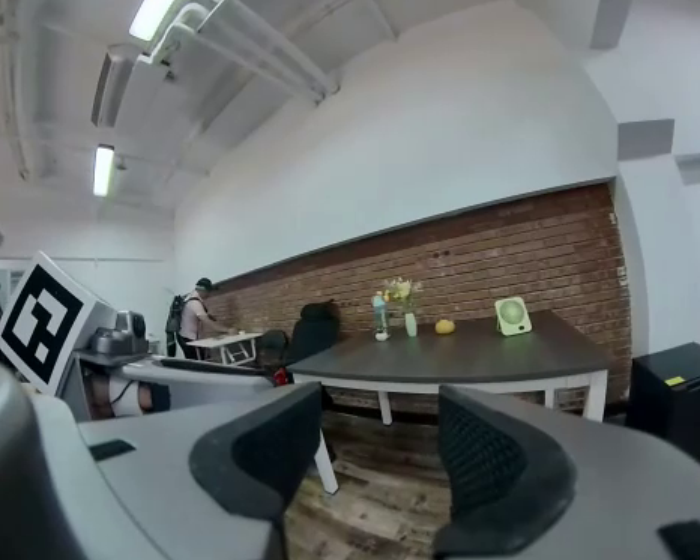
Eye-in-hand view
Prompt: the depth at the surface at 559,352? Answer in mm.
Response: 507

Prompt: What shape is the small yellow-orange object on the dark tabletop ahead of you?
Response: Roundish, slightly flattened

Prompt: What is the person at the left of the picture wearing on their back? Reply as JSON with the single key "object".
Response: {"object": "backpack"}

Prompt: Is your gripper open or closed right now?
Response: It's open.

Prompt: The fan seen at 511,316 — depth? Answer in mm.
Response: 815

